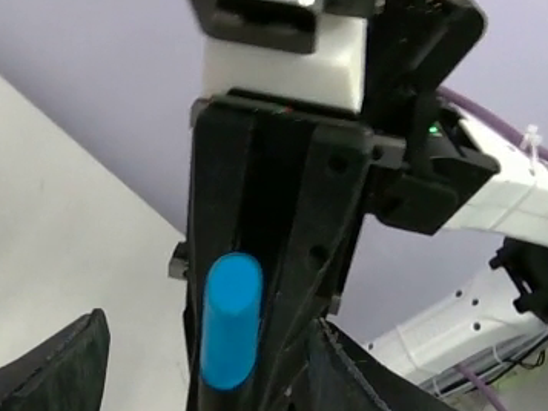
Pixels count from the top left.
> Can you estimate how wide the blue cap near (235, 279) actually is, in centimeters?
Approx. 1.7 centimeters
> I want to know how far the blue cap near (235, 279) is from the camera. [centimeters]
Approx. 16.8 centimeters
